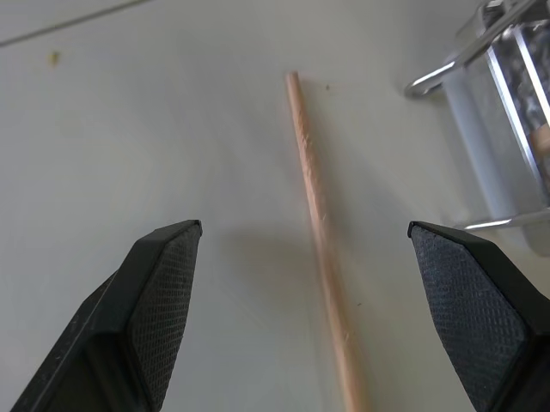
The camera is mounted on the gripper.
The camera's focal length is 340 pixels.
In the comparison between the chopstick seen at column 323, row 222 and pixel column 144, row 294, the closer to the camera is pixel column 144, row 294.
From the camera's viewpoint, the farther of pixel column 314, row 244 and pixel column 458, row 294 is pixel column 314, row 244.
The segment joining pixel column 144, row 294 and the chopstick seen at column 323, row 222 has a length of 73 millimetres.
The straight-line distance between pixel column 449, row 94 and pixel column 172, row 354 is 133 millimetres.
